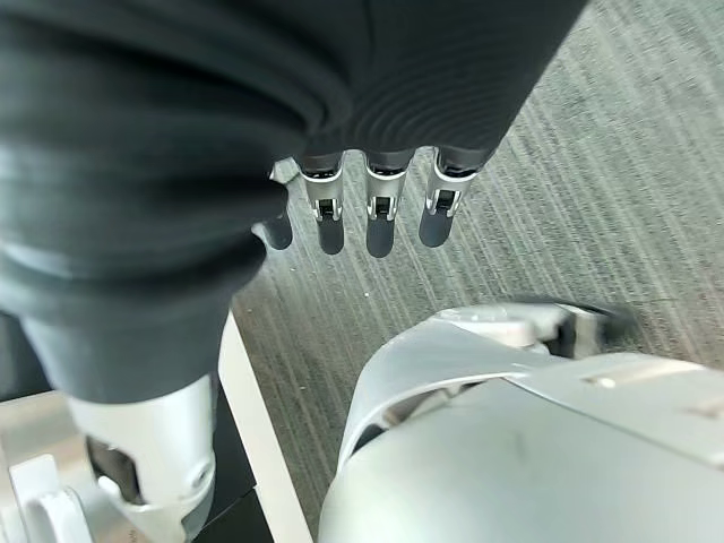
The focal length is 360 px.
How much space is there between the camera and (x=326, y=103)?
0.219ft

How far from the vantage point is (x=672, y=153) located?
1.568 ft

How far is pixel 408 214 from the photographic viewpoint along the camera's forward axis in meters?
0.633

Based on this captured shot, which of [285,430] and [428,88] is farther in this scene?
[285,430]

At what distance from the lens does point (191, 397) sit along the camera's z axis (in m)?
0.074

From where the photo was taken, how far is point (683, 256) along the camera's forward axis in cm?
48.0

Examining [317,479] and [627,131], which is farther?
[317,479]

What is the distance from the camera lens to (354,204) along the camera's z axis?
0.675 metres

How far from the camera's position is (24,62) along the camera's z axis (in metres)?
0.035

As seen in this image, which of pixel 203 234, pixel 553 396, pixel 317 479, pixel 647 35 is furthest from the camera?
pixel 317 479

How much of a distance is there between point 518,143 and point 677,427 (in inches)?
21.62

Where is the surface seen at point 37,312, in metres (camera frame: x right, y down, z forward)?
(-0.043, 0.003, 0.050)

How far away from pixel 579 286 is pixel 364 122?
1.883 feet

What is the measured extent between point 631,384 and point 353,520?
113 millimetres

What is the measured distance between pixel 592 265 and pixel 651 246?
0.242 feet

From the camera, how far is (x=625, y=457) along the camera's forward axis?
0.099 meters

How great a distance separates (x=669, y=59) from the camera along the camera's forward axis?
471mm

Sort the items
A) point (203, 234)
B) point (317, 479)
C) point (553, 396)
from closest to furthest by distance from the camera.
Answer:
point (203, 234) → point (553, 396) → point (317, 479)

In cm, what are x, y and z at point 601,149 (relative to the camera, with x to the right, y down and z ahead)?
(37.1, -20.3, 51.1)

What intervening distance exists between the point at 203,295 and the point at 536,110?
639mm

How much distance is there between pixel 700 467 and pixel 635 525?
29 mm

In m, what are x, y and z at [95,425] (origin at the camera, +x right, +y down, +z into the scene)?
(-0.046, 0.025, 0.067)

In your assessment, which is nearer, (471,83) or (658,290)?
(471,83)
